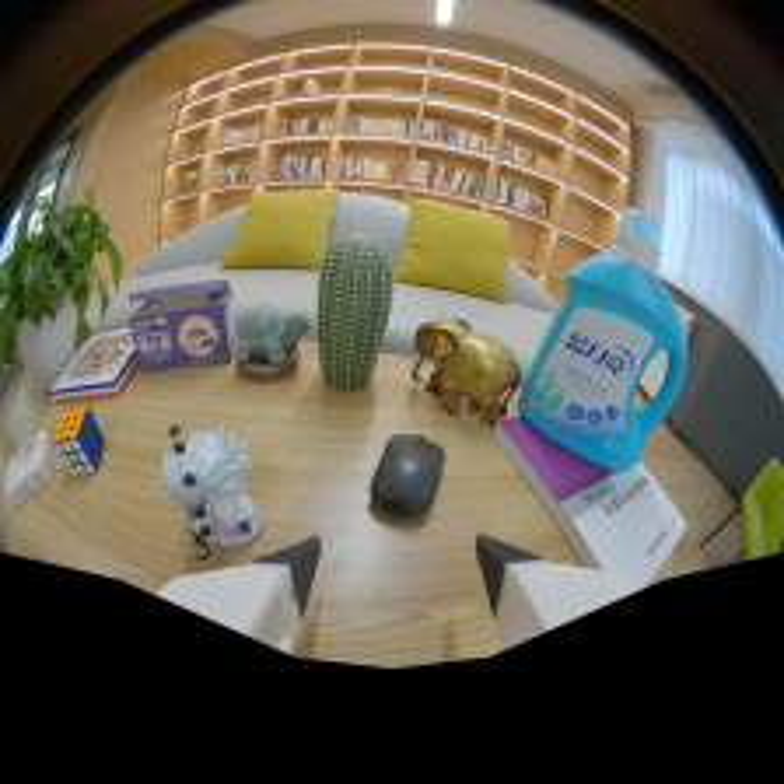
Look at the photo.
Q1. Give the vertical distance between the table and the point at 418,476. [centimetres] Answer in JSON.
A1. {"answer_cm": 3}

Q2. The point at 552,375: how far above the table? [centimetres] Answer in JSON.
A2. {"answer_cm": 9}

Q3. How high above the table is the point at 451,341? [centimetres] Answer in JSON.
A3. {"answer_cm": 9}

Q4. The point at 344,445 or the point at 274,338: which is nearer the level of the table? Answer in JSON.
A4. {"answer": "point at 344,445"}

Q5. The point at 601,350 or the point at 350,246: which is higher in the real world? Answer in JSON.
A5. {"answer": "point at 350,246"}

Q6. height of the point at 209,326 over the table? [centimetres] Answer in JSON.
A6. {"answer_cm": 6}

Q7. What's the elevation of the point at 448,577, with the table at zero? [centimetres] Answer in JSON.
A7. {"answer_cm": 0}

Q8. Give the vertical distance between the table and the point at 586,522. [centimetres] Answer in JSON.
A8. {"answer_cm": 2}

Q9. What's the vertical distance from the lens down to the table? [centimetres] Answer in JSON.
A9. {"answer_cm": 22}

